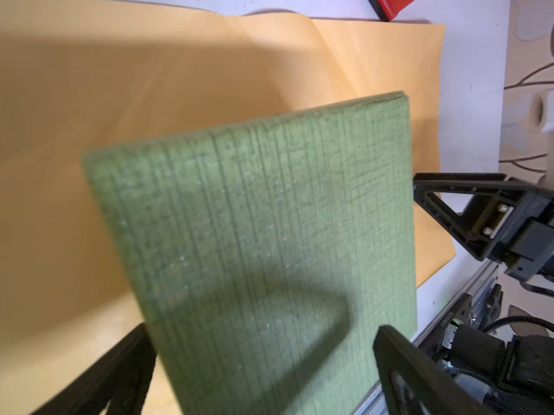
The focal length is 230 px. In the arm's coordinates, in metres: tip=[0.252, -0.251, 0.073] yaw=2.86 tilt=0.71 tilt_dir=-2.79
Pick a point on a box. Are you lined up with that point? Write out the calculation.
Box: pixel (277, 233)
Going straight down, the gripper lands at: (264, 340)
Gap right in the image ≈ -0.006 m (as if seen from straight overhead; perspective puts the point's pixel right of the landing spot)
Gap up in the image ≈ 0.044 m
Image right, in the arm's axes = (cos(yaw), sin(yaw)) = (cos(2.86), sin(2.86)) = (-0.961, 0.278)
Image up, in the arm's axes = (-sin(yaw), cos(yaw)) = (-0.278, -0.961)
Move = gap right · image right + gap up · image up = -0.006 · (-0.961, 0.278) + 0.044 · (-0.278, -0.961) = (-0.006, -0.044) m
New position = tip + move = (0.252, -0.251) + (-0.006, -0.044) = (0.246, -0.295) m
Length of the move = √((-0.006)² + (-0.044)²) = 0.044 m
Lined up (within 0.02 m)? 0.044 ≥ 0.02, so no
